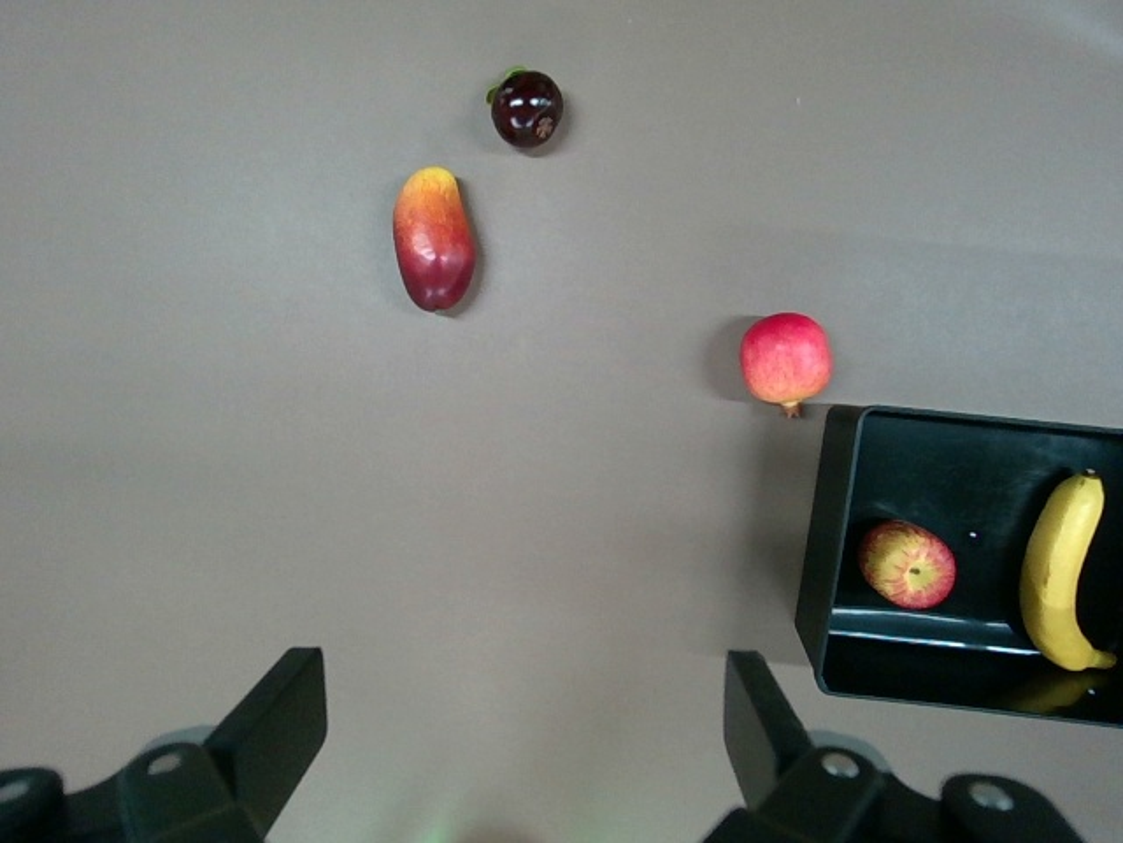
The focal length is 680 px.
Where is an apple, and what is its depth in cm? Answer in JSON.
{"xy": [908, 562], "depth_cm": 57.5}
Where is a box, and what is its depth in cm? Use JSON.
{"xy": [841, 529], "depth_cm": 54.3}
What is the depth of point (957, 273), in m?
0.60
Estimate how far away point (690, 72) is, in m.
0.59
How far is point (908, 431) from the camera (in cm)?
62.6
